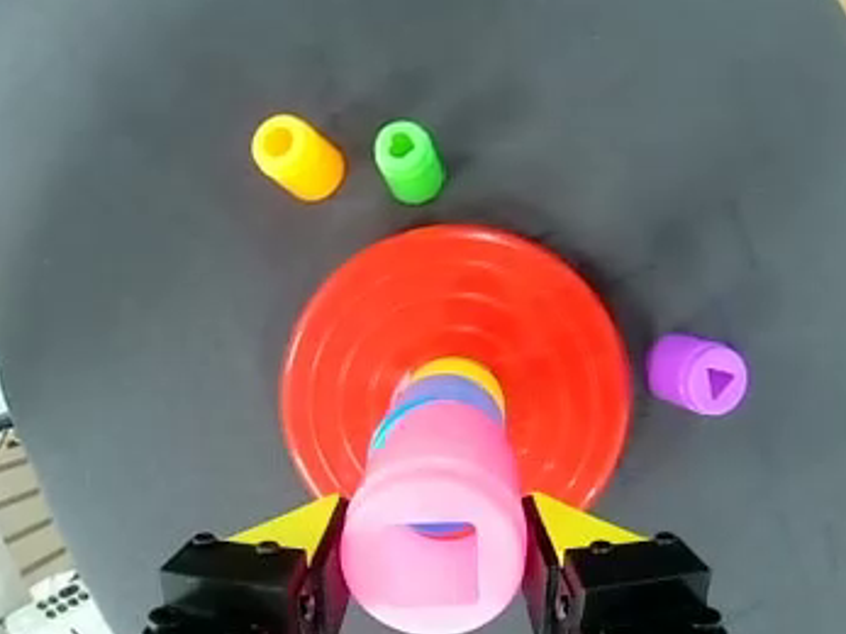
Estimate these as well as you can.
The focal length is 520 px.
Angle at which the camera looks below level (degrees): 84 deg
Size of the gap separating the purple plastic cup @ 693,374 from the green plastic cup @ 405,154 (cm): 13cm
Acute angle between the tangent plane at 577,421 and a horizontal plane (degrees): 3 deg
